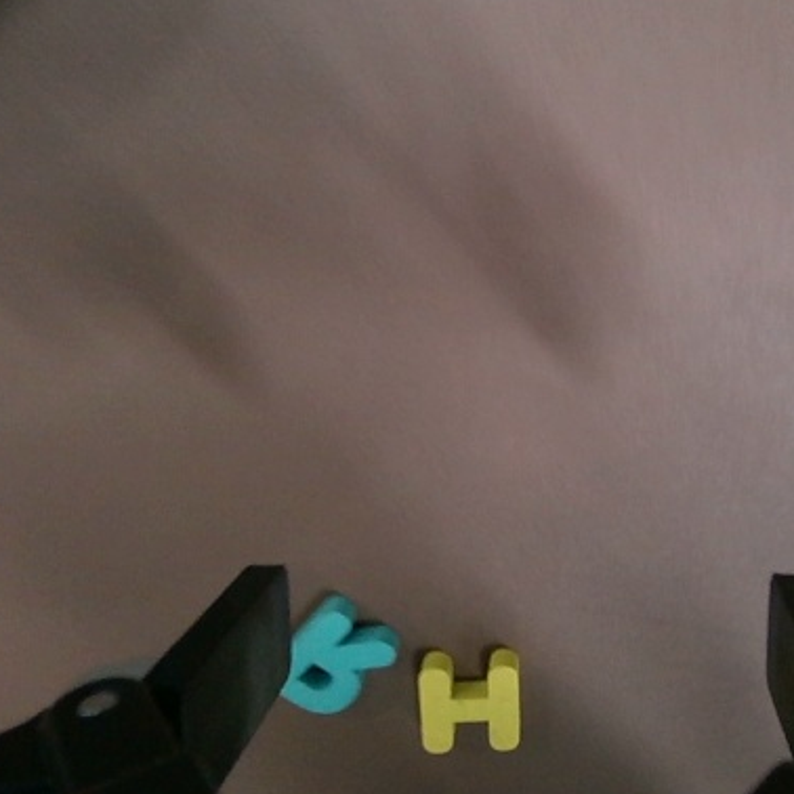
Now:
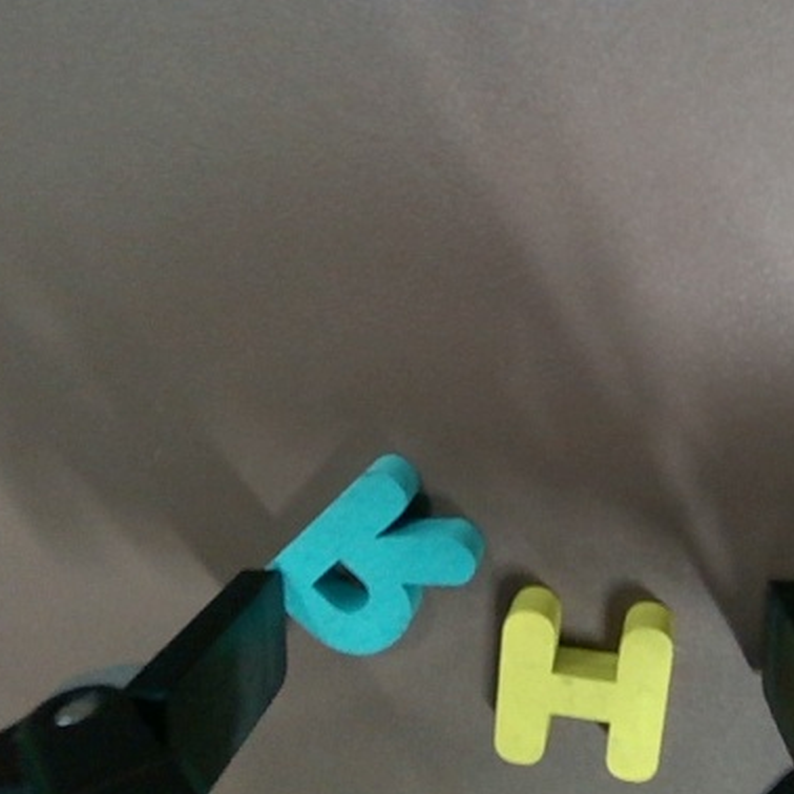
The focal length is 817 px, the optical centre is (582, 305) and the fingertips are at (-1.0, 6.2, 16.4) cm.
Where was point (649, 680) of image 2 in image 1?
[506, 693]
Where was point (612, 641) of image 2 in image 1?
[483, 674]
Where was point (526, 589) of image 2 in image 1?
[429, 653]
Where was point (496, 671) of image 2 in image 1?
[418, 705]
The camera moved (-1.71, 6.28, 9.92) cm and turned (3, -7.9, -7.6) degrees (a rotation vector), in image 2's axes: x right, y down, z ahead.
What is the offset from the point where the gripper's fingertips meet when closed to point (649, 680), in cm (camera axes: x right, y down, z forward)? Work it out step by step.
Match in image 1: (506, 693)
Lens distortion: small
Without the rotation = (506, 693) rotated by (-3, 7.9, 7.6) degrees = (564, 737)
Shift in x = 564 − 649 = -85 px
Pixels from centre = 564 − 582 = -18 px
Depth = (focal length × move right − pixels from centre × move ahead) ÷ shift = (817 × (-1.71) − (-18) × 9.92) ÷ (-85) = (-1397.07 − (-178.56)) ÷ (-85) = -1218.51 ÷ (-85) = 14.3 cm
Right of the camera = (x − centre x) × depth ÷ focal length = (649 − 582) × 14.3 ÷ 817 = 1.2 cm
Down from the camera = (y − centre y) × depth ÷ focal length = (680 − 305) × 14.3 ÷ 817 = 6.6 cm
Offset = (right, down, depth) − fingertips = (1.2, 6.6, 14.3) − (-1.0, 6.2, 16.4) = (2.2, 0.4, -2.1) cm
Would the fingertips close on that exact spot? maybe
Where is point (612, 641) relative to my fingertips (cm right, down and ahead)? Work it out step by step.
Match in image 1: (483, 674)
Lens distortion: small
Without the rotation = (483, 674) rotated by (-3, 7.9, 7.6) degrees = (543, 713)
Shift in y = 713 − 641 = 72 px
Pixels from centre = 713 − 305 = 408 px
Depth = (focal length × move down − pixels from centre × move ahead) ÷ shift = (817 × 6.28 − 408 × 9.92) ÷ 72 = (5130.76 − 4047.36) ÷ 72 = 1083.4 ÷ 72 = 15.0 cm
Right of the camera = (x − centre x) × depth ÷ focal length = (612 − 582) × 15.0 ÷ 817 = 0.6 cm
Down from the camera = (y − centre y) × depth ÷ focal length = (641 − 305) × 15.0 ÷ 817 = 6.2 cm
Offset = (right, down, depth) − fingertips = (0.6, 6.2, 15.0) − (-1.0, 6.2, 16.4) = (1.6, 0.0, -1.4) cm
Would the fingertips close on that exact spot? yes
